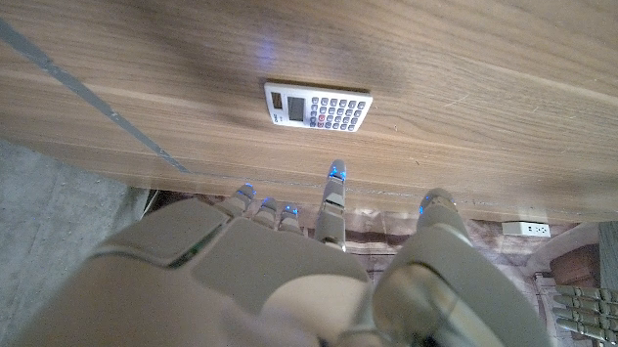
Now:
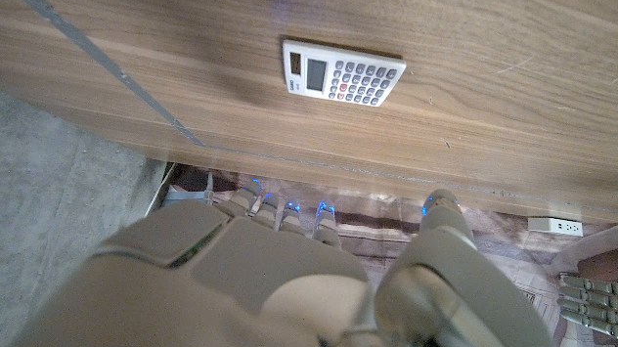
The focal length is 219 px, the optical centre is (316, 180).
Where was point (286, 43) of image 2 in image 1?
[266, 85]
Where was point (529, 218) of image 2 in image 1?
[502, 223]
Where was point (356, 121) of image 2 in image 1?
[334, 146]
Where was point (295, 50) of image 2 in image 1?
[275, 90]
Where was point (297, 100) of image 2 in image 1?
[281, 130]
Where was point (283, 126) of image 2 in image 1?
[267, 152]
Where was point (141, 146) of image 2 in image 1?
[123, 175]
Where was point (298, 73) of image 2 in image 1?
[280, 108]
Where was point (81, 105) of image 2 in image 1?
[65, 139]
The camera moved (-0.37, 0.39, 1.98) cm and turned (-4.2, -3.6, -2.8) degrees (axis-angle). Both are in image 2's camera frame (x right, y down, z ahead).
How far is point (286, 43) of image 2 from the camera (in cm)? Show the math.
Same point in image 1: (266, 85)
Lens distortion: small, but non-square pixels can throw off triangulation
Depth ≈ 14.0 cm
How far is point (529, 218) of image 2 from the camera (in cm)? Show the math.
Same point in image 1: (502, 223)
Lens distortion: small
Without the rotation = (502, 223) rotated by (4.2, 3.6, 2.8) degrees = (522, 218)
Parallax in x = 522 - 529 = -7 px, too small to triangulate
Depth ≈ 80.4 cm
